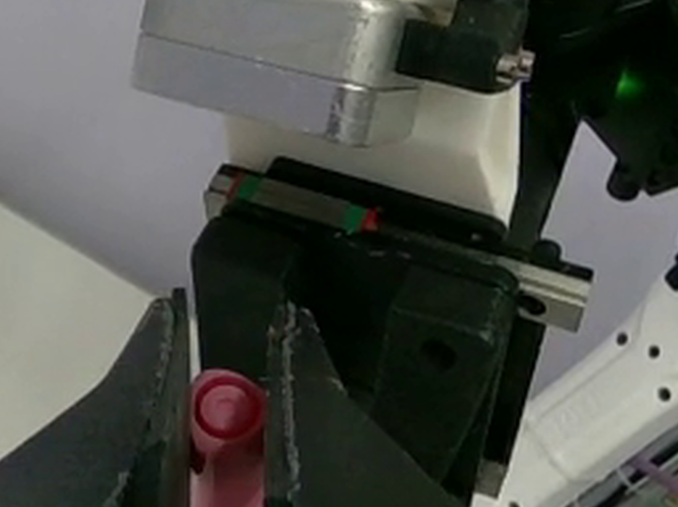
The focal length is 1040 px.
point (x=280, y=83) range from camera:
15.9 cm
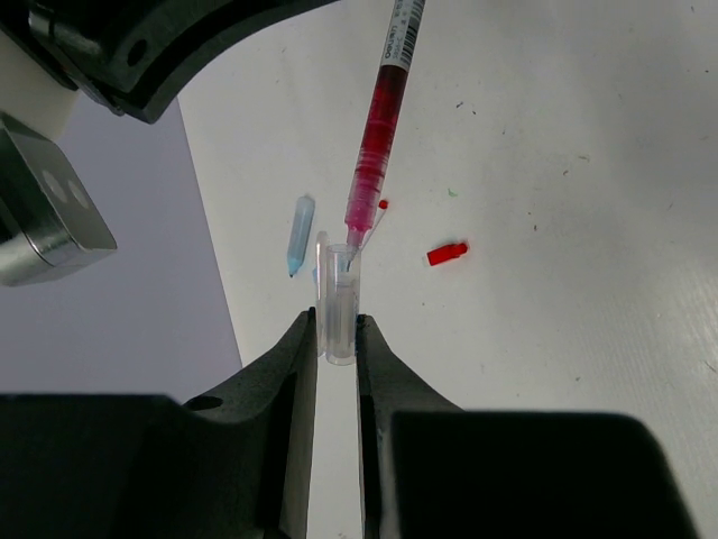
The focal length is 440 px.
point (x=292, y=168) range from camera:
53.1 cm
